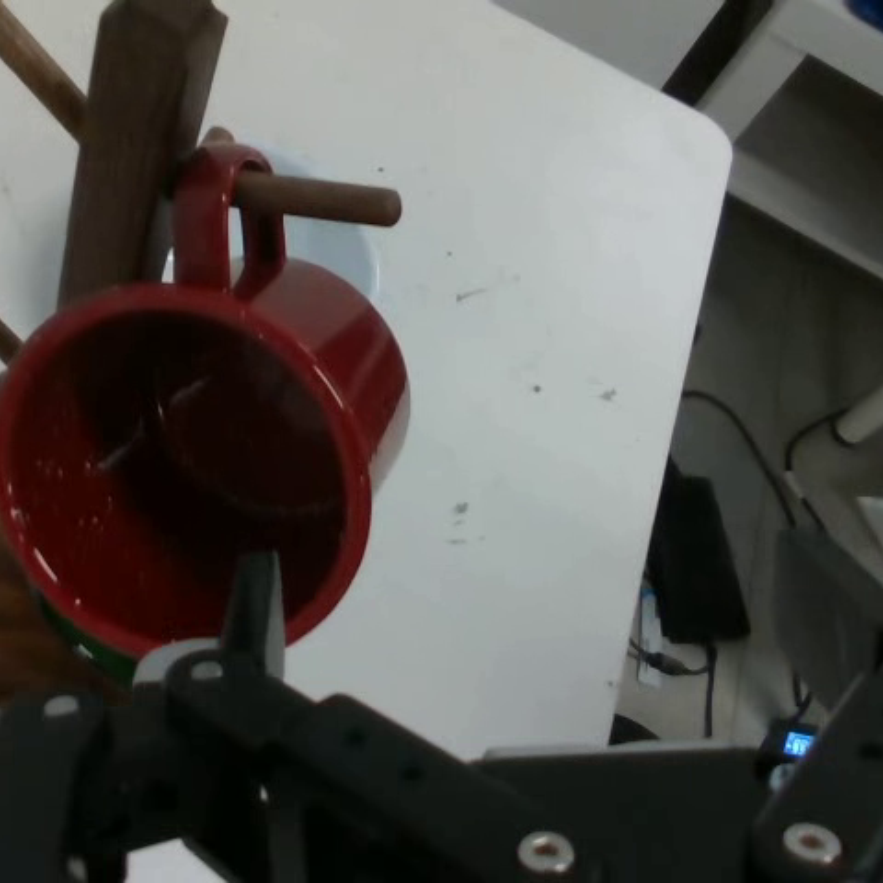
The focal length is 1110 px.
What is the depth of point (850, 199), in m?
1.384
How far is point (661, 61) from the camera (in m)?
1.251
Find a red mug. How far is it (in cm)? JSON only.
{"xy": [201, 422], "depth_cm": 35.1}
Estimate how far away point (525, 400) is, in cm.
63.7
